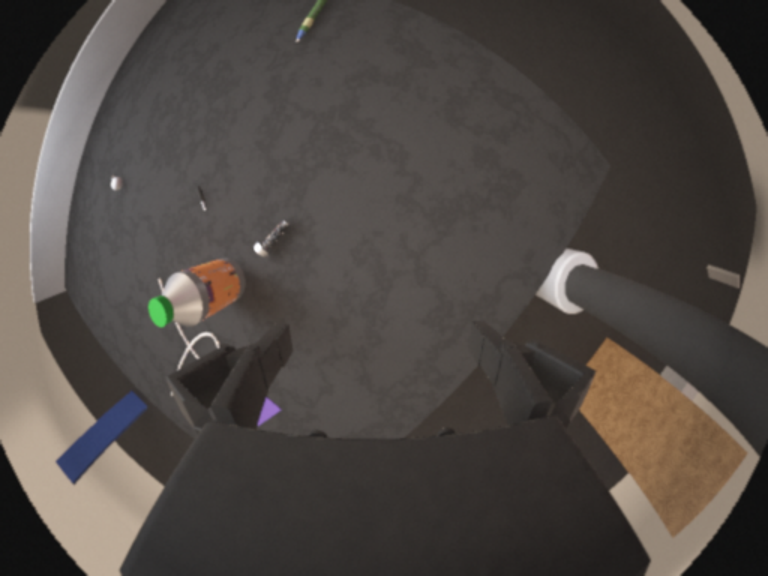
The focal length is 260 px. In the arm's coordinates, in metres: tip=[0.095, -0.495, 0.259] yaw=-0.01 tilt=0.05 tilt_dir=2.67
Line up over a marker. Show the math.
Marker: at (311, 18)
Going straight down, the gripper lands at: (386, 271)
Error right in the image ≈ -0.103 m
Error up in the image ≈ 0.376 m
Image right, in the arm's axes = (cos(yaw), sin(yaw)) = (cos(-0.01), sin(-0.01)) = (1.000, -0.010)
Image up, in the arm's axes = (-sin(yaw), cos(yaw)) = (0.010, 1.000)
Move = error right × image right + error up × image up = -0.103 × (1.000, -0.010) + 0.376 × (0.010, 1.000) = (-0.099, 0.377) m
New position = tip + move = (0.095, -0.495) + (-0.099, 0.377) = (-0.004, -0.118) m
Length of the move = √((-0.099)² + 0.377²) = 0.390 m
Already lined up (within 0.02 m)? 0.390 ≥ 0.02, so no
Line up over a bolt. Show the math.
Bolt: at (264, 245)
Going straight down, the gripper lands at: (386, 271)
Error right in the image ≈ -0.150 m
Error up in the image ≈ 0.038 m
Image right, in the arm's axes = (cos(yaw), sin(yaw)) = (cos(-0.01), sin(-0.01)) = (1.000, -0.010)
Image up, in the arm's axes = (-sin(yaw), cos(yaw)) = (0.010, 1.000)
Move = error right × image right + error up × image up = -0.150 × (1.000, -0.010) + 0.038 × (0.010, 1.000) = (-0.150, 0.040) m
New position = tip + move = (0.095, -0.495) + (-0.150, 0.040) = (-0.055, -0.455) m
Length of the move = √((-0.150)² + 0.040²) = 0.155 m
Already lined up (within 0.02 m)? 0.155 ≥ 0.02, so no
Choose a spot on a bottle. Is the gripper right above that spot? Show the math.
Bottle: at (198, 293)
Going straight down, the gripper lands at: (386, 271)
Error right in the image ≈ -0.197 m
Error up in the image ≈ 0.000 m
Image right, in the arm's axes = (cos(yaw), sin(yaw)) = (cos(-0.01), sin(-0.01)) = (1.000, -0.010)
Image up, in the arm's axes = (-sin(yaw), cos(yaw)) = (0.010, 1.000)
Move = error right × image right + error up × image up = -0.197 × (1.000, -0.010) + 0.000 × (0.010, 1.000) = (-0.197, 0.002) m
New position = tip + move = (0.095, -0.495) + (-0.197, 0.002) = (-0.102, -0.493) m
Length of the move = √((-0.197)² + 0.002²) = 0.197 m
Lined up (within 0.02 m)? 0.197 ≥ 0.02, so no
